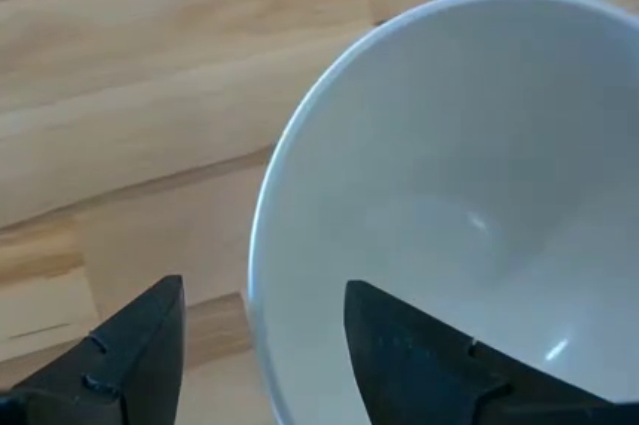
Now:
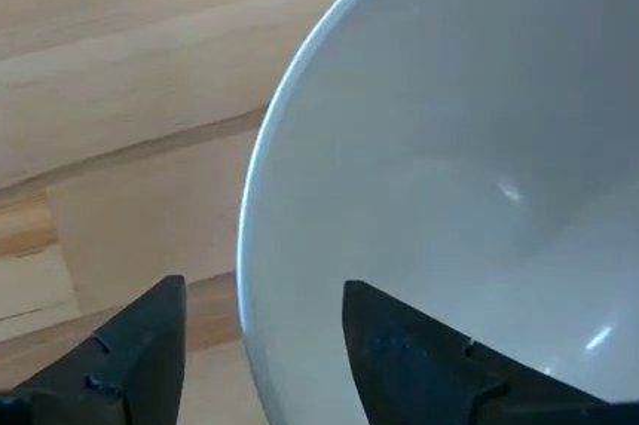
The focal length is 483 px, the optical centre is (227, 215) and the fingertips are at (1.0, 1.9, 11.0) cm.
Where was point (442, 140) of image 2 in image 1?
[424, 179]
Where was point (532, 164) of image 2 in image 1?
[503, 202]
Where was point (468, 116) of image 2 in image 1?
[447, 160]
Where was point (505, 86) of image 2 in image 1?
[478, 135]
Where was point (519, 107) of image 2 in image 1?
[490, 153]
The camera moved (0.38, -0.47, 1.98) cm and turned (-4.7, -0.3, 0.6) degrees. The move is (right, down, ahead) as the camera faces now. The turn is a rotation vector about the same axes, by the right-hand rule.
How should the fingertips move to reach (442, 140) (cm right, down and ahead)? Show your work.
Same point in image 1: (424, 179)
Lens distortion: small
With the camera's turn undone = (424, 179) rotated by (4.7, 0.3, -0.6) degrees = (428, 137)
Disparity in x = 428 - 442 = -14 px
Pixels from centre = 428 - 227 = 201 px
Depth = (focal length * move right - pixels from centre * move ahead) / disparity = (483 * 0.38 - 201 * 1.98) / (-14) = (183.54 - 397.98) / (-14) = -214.44 / (-14) = 15.3 cm
Right of the camera = (x - centre x) * depth / focal length = (442 - 227) * 15.3 / 483 = 6.8 cm
Down from the camera = (y - centre y) * depth / focal length = (140 - 215) * 15.3 / 483 = -2.4 cm
Offset = (right, down, depth) - fingertips = (6.8, -2.4, 15.3) - (1.0, 1.9, 11.0) = (5.8, -4.3, 4.3) cm
Between the fingers? no
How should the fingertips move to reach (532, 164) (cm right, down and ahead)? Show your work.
Same point in image 1: (503, 202)
Lens distortion: small
With the camera's turn undone = (503, 202) rotated by (4.7, 0.3, -0.6) degrees = (508, 159)
Disparity in x = 508 - 532 = -24 px
Pixels from centre = 508 - 227 = 281 px
Depth = (focal length * move right - pixels from centre * move ahead) / disparity = (483 * 0.38 - 281 * 1.98) / (-24) = (183.54 - 556.38) / (-24) = -372.84 / (-24) = 15.5 cm
Right of the camera = (x - centre x) * depth / focal length = (532 - 227) * 15.5 / 483 = 9.8 cm
Down from the camera = (y - centre y) * depth / focal length = (164 - 215) * 15.5 / 483 = -1.6 cm
Offset = (right, down, depth) - fingertips = (9.8, -1.6, 15.5) - (1.0, 1.9, 11.0) = (8.8, -3.5, 4.5) cm
Between the fingers? no
